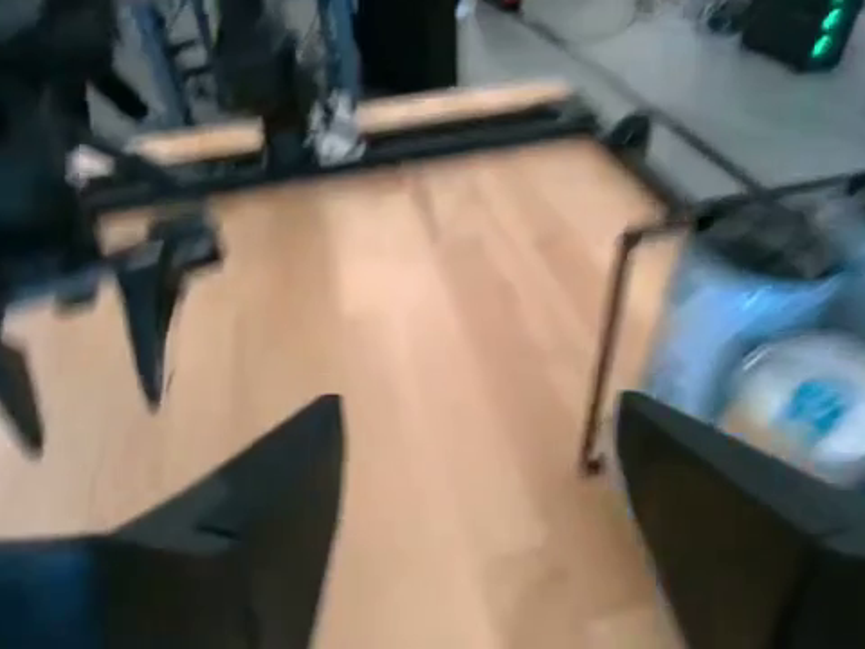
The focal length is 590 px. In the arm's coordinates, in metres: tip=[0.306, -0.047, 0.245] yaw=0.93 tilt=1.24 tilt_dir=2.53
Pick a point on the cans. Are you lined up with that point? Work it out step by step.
Cans: pixel (811, 390)
Going straight down, the gripper lands: below the picture
Gap right in the picture: about 0.116 m
Gap up in the picture: about 0.065 m
Picture right, in the arm's axes = (cos(yaw), sin(yaw)) = (cos(0.93), sin(0.93)) = (0.598, 0.802)
Picture up, in the arm's axes = (-sin(yaw), cos(yaw)) = (-0.802, 0.598)
Move = gap right * picture right + gap up * picture up = 0.116 * (0.598, 0.802) + 0.065 * (-0.802, 0.598) = (0.017, 0.132) m
Goal = tip + move = (0.306, -0.047) + (0.017, 0.132) = (0.323, 0.085) m
Distance to move = sqrt(0.017^2 + 0.132^2) = 0.133 m
Lined up (within 0.02 m)? 0.133 >= 0.02, so no
